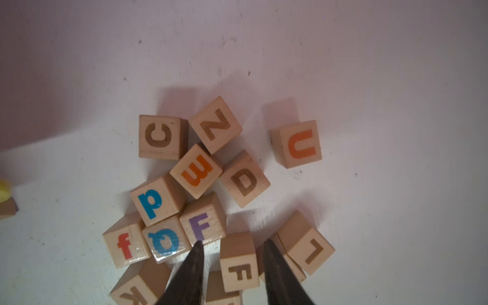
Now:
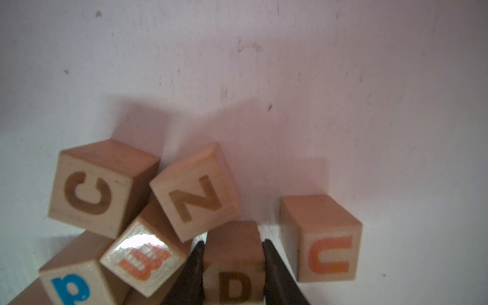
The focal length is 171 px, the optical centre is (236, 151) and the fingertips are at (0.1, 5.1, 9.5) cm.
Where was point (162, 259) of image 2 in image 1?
[204, 168]
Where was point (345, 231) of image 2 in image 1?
[306, 126]
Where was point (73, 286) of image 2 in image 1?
[151, 198]
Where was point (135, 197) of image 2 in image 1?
[182, 135]
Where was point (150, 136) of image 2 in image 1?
[180, 106]
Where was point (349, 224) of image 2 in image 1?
[308, 122]
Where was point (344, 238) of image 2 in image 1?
[306, 131]
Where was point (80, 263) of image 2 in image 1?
[155, 181]
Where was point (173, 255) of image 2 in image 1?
[212, 166]
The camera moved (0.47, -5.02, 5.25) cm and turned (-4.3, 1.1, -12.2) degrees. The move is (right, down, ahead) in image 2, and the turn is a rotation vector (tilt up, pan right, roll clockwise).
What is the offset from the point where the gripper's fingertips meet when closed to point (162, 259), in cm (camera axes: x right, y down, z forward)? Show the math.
In image 1: (204, 168)
Lens distortion: small
Without the rotation = (204, 168) rotated by (4.3, -1.1, 12.2) degrees = (199, 148)
Shift in y = 148 − 259 = -111 px
Pixels from centre = 148 − 151 = -3 px
Depth = (focal length × move down − pixels from centre × move ahead) / shift = (171 × (-5.02) − (-3) × 5.25) / (-111) = (-858.42 − (-15.75)) / (-111) = -842.67 / (-111) = 7.6 cm
Right of the camera ≈ -3.3 cm
Down from the camera ≈ 4.4 cm
Offset = (right, down, depth) − fingertips = (-3.3, 4.4, 7.6) − (0.1, 5.1, 9.5) = (-3.4, -0.7, -1.9) cm
Would the fingertips close on that exact spot? maybe
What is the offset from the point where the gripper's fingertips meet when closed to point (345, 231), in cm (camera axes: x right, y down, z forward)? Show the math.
In image 1: (306, 126)
Lens distortion: small
Without the rotation = (306, 126) rotated by (4.3, -1.1, 12.2) degrees = (308, 128)
Shift in y = 128 − 231 = -103 px
Pixels from centre = 128 − 151 = -23 px
Depth = (focal length × move down − pixels from centre × move ahead) / shift = (171 × (-5.02) − (-23) × 5.25) / (-103) = (-858.42 − (-120.75)) / (-103) = -737.67 / (-103) = 7.2 cm
Right of the camera ≈ 4.6 cm
Down from the camera ≈ 3.1 cm
Offset = (right, down, depth) − fingertips = (4.6, 3.1, 7.2) − (0.1, 5.1, 9.5) = (4.5, -2.0, -2.3) cm
Would the fingertips close on that exact spot? no
